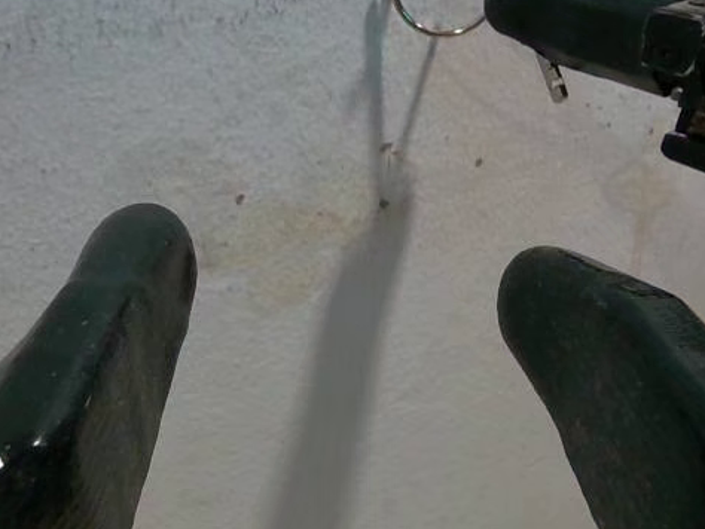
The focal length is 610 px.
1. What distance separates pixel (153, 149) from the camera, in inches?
Looking through the camera, pixel (153, 149) is about 8.7 inches away.
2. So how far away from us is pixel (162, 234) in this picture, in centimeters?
Looking through the camera, pixel (162, 234) is about 8.9 centimeters away.
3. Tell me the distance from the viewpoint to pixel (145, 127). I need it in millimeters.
Pixel (145, 127) lies at roughly 215 millimeters from the camera.
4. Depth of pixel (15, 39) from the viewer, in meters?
In camera coordinates, pixel (15, 39) has a depth of 0.182 meters.
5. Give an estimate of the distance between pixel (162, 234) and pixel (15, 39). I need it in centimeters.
As the crow flies, pixel (162, 234) to pixel (15, 39) is 13.9 centimeters.
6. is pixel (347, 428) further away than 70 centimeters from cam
no
